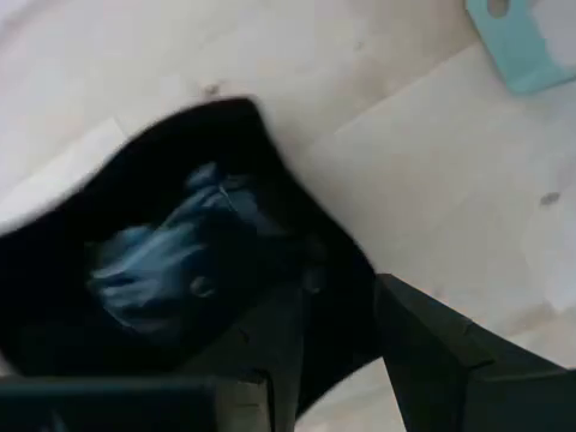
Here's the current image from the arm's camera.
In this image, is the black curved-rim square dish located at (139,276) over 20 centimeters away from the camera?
Nope.
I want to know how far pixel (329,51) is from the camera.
12.5 centimeters.
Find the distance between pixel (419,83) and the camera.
12.2 centimeters.
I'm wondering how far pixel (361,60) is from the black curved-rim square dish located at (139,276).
10.3 centimeters.
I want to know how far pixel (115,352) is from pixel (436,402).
11.3 centimeters.
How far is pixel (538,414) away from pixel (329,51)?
11.3 centimeters.
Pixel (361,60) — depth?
12.4 centimeters.
